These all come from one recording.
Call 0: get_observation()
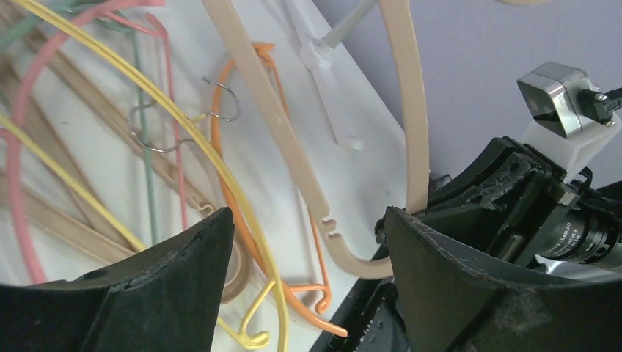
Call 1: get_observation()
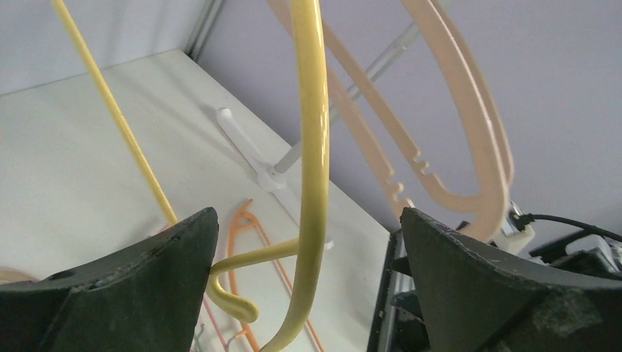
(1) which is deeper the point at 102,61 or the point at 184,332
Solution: the point at 102,61
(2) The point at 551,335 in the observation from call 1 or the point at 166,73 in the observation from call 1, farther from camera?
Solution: the point at 166,73 in the observation from call 1
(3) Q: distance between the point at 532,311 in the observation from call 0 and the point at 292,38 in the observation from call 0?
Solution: 562 millimeters
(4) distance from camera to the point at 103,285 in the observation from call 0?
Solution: 61 millimeters
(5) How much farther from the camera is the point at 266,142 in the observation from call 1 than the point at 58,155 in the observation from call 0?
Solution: 500 millimeters
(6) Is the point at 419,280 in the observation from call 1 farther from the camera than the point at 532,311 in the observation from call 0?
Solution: yep
